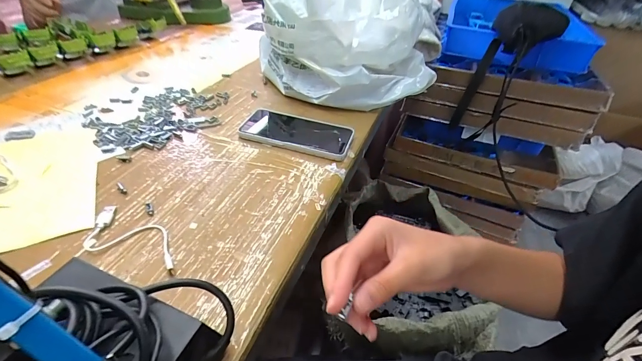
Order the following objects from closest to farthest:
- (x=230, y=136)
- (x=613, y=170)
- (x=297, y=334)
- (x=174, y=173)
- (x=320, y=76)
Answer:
(x=174, y=173)
(x=230, y=136)
(x=320, y=76)
(x=297, y=334)
(x=613, y=170)

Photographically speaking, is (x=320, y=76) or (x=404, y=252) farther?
(x=320, y=76)

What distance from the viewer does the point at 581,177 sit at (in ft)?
4.495

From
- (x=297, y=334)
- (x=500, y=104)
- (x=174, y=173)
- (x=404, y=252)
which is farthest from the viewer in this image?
(x=297, y=334)

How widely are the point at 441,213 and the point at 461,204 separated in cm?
34.1

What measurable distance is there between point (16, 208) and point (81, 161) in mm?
88

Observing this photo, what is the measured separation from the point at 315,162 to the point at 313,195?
0.236 feet

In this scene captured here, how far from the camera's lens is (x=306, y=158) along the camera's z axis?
43.9 centimetres

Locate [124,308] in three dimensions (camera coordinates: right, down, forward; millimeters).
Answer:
(-117, 76, 184)

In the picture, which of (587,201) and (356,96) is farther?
(587,201)

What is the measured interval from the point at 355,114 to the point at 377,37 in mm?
130

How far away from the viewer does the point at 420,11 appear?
592mm

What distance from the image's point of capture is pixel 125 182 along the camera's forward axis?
383mm

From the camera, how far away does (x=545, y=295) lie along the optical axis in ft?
1.022

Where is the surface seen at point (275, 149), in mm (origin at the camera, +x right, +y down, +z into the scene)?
(-65, -45, 448)

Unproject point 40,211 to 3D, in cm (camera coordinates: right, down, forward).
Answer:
(-31.2, 3.4, 34.5)

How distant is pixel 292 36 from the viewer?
19.24 inches

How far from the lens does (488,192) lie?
961 millimetres

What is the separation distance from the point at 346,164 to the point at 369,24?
9.47 inches

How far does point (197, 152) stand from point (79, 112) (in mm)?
229

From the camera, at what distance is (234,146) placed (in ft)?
1.464

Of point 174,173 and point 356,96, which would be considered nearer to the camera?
point 174,173

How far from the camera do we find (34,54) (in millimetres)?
577
